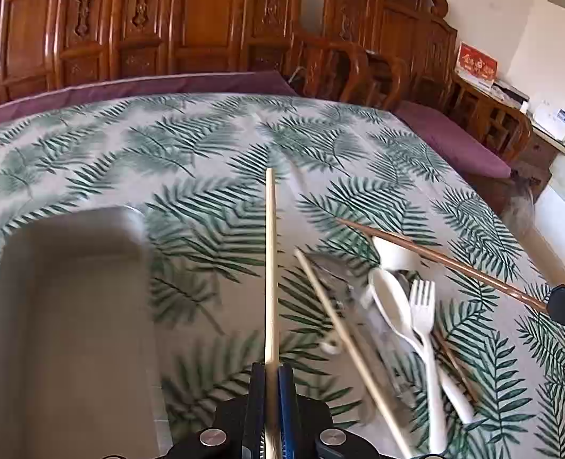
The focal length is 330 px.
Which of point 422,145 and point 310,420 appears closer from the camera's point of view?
point 310,420

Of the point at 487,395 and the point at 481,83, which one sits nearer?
the point at 487,395

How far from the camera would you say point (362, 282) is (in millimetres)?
292

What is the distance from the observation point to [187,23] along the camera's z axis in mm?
1003

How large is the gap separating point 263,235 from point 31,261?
0.217 metres

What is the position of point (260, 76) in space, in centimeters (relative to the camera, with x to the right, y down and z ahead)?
(-7.6, -57.2, 111.4)

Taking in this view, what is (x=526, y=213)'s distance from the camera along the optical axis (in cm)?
142.4

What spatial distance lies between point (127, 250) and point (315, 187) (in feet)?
0.764

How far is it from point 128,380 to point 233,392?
73 mm

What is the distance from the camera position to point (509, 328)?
0.942 ft

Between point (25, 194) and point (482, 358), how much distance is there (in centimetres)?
53.6

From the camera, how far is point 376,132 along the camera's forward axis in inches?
23.73

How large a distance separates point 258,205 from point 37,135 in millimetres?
414

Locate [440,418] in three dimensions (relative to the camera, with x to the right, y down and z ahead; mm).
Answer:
(121, 134, 191)

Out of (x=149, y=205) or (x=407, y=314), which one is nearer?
(x=407, y=314)

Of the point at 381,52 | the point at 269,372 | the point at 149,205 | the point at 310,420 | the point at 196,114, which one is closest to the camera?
the point at 310,420

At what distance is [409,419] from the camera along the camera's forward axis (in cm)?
19.7

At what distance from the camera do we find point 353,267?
30.6cm

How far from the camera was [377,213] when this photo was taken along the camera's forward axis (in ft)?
1.248

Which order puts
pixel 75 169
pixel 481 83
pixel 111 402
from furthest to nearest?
pixel 481 83
pixel 75 169
pixel 111 402

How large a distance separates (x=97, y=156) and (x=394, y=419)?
445 millimetres

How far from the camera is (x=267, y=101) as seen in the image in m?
0.614

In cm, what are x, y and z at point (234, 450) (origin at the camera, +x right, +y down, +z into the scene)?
(-1.2, 5.6, 6.9)
